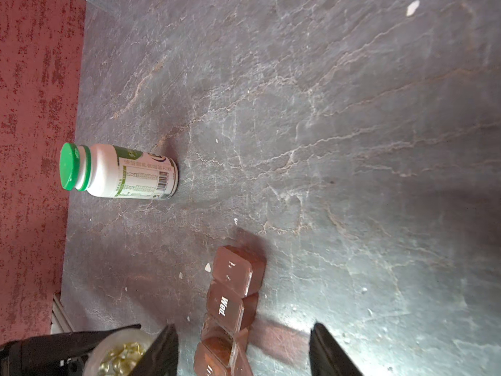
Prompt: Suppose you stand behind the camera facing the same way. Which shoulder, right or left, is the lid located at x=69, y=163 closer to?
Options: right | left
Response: left

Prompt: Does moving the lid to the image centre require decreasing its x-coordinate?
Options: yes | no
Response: no

